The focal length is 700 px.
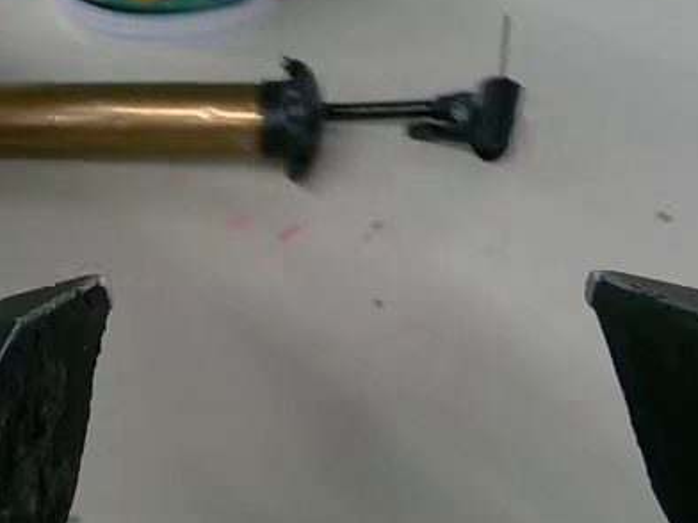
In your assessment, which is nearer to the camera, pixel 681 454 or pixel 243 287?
pixel 681 454

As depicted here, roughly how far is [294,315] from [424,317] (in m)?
0.040

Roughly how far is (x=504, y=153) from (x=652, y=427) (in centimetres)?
18.9

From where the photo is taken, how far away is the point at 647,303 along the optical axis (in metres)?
0.091

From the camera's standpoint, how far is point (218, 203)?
0.249m

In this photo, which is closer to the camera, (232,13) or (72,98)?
(72,98)

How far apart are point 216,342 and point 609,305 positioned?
135 millimetres

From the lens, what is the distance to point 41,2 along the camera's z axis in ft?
1.155

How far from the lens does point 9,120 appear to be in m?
0.240

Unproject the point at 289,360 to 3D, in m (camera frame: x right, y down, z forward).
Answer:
(-0.018, 0.029, 0.206)

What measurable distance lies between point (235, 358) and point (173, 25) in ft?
0.614

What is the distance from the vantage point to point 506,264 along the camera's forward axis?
0.230 metres

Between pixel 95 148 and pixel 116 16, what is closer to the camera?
pixel 95 148

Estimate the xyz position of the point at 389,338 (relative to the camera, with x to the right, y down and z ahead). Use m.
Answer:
(0.012, 0.023, 0.209)

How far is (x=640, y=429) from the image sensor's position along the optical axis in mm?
95

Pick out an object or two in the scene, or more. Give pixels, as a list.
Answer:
- needle (504, 48)

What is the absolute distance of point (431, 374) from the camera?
19.9 cm

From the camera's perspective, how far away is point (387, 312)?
0.216 m
